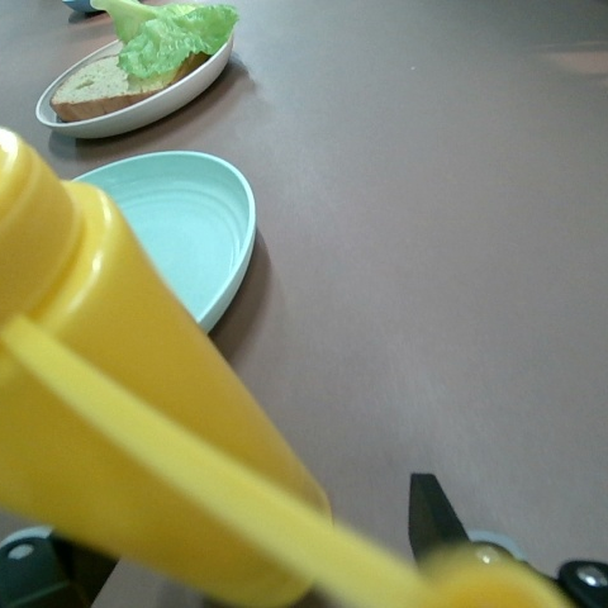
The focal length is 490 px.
Question: In the picture, is moving to the lettuce seen at (160, 37) from the centre a move away from or towards the left edge?
Answer: towards

Question: In a 180-degree rotated copy of this photo, is the gripper to the right of the lettuce seen at (160, 37)?
Answer: no

